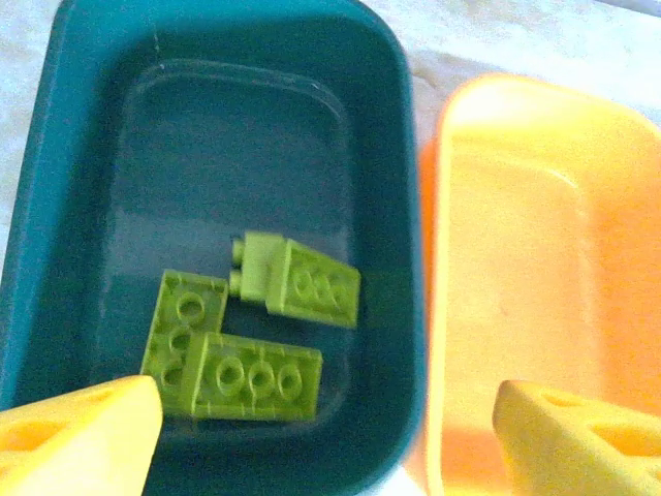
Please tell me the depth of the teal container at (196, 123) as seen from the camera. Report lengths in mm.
240 mm
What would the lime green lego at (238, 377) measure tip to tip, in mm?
65 mm
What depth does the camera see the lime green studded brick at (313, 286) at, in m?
0.202 m
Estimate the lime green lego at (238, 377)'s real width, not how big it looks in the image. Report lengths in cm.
3.5 cm
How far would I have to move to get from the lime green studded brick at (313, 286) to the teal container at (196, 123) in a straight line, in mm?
123 mm
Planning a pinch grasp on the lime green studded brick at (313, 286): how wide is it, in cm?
3.3 cm
